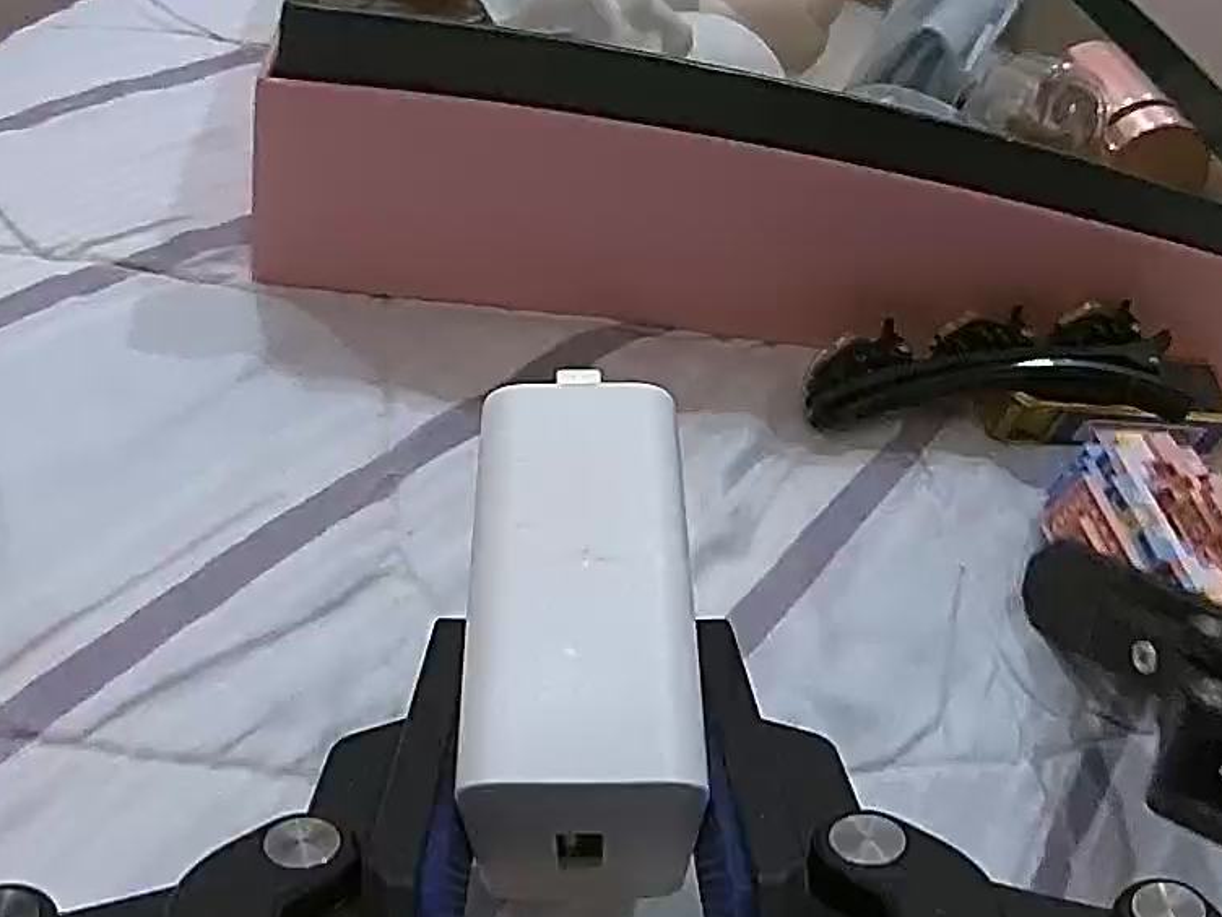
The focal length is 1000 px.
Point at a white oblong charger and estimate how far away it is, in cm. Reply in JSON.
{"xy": [580, 683], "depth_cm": 9.0}
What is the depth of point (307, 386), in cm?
17.4
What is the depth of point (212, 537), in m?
0.148
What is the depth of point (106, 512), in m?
0.145
